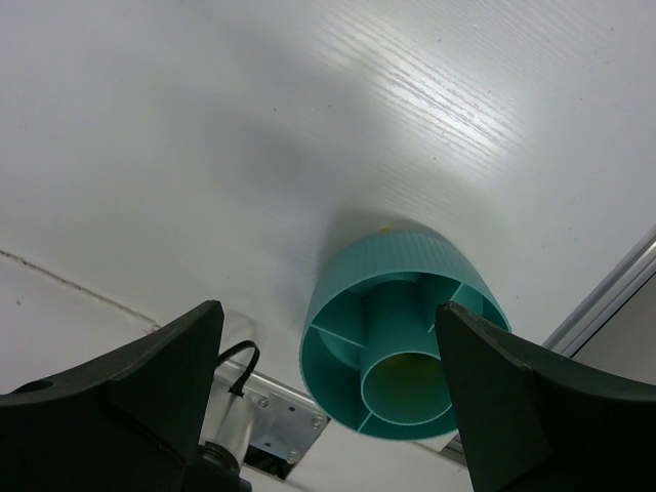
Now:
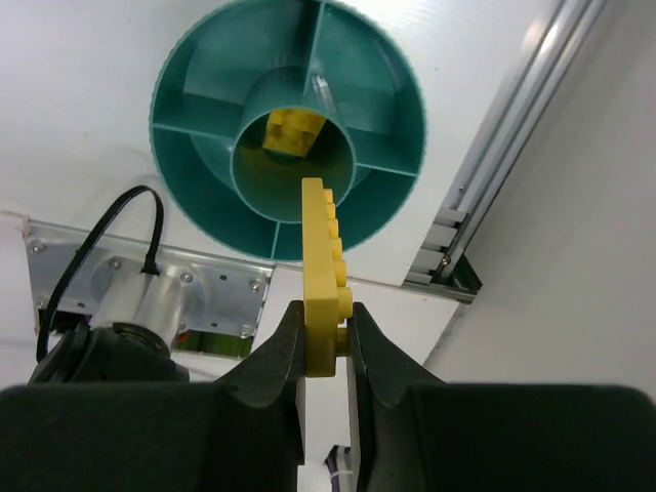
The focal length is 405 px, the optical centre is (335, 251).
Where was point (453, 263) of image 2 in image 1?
hidden
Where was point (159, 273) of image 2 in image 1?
[242, 394]
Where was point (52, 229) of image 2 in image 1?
hidden
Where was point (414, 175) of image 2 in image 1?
hidden
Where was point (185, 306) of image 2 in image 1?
[252, 427]
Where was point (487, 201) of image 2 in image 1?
hidden
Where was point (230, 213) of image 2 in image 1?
[330, 380]
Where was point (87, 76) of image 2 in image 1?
[248, 242]
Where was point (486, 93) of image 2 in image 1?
[552, 323]
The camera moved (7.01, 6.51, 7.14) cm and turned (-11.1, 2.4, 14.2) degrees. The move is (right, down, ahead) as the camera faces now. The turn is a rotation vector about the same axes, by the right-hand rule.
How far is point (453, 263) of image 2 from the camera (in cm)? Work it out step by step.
In image 1: hidden, so can't triangulate
Estimated depth ~ 42.4 cm
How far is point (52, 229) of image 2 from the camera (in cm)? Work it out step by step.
In image 1: hidden, so can't triangulate
Estimated depth ~ 32.7 cm
